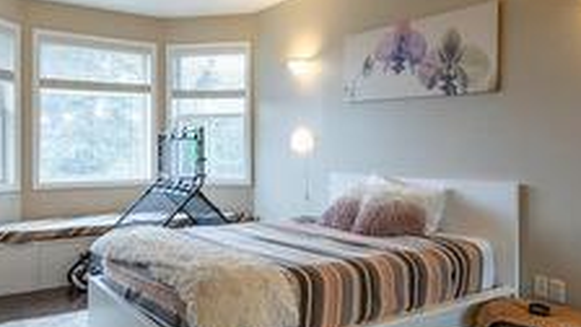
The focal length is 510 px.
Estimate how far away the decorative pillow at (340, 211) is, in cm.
356.6
